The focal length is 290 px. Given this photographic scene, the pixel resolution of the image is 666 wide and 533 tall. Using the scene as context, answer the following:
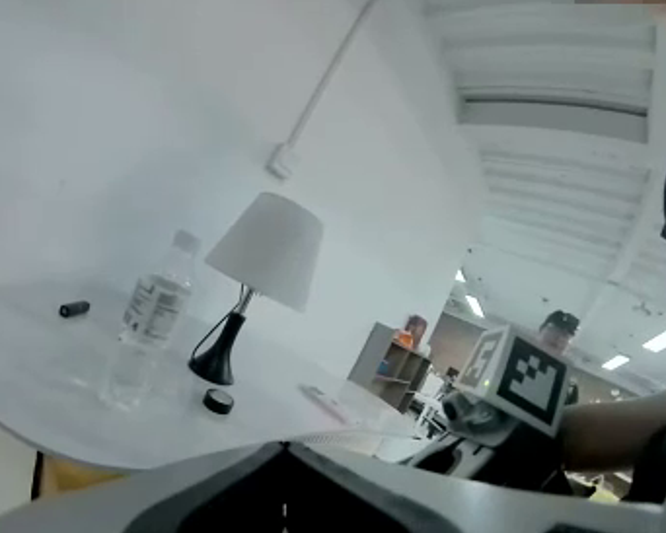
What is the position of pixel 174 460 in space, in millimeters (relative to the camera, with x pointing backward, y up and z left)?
(-250, -212, 169)

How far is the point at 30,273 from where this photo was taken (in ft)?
1.566

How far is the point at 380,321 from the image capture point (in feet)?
4.980

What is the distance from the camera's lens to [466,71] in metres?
1.356

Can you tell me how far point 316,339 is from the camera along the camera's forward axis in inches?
48.19

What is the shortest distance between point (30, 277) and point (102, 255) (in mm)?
188

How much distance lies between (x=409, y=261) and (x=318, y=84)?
37.84 inches

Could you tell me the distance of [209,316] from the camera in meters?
0.860

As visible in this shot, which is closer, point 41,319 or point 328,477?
point 328,477

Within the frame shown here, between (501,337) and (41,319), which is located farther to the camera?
(41,319)

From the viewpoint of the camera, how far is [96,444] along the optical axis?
203 millimetres

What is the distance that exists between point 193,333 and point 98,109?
61.0 centimetres

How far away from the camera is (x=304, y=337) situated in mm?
1169

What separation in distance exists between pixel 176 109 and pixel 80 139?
0.786ft

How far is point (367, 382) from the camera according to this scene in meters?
1.456

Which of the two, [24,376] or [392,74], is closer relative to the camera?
[24,376]

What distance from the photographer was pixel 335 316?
1262 mm

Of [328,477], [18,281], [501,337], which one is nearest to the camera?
[328,477]

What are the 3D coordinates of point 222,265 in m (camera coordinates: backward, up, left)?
(-0.461, 0.004, 0.180)

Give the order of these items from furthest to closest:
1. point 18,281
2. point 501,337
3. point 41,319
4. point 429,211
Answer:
point 429,211 → point 18,281 → point 41,319 → point 501,337

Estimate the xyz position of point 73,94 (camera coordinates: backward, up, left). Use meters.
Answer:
(-0.453, 0.402, 0.545)

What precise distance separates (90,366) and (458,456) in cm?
46.3

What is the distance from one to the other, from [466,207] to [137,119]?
181.3 cm
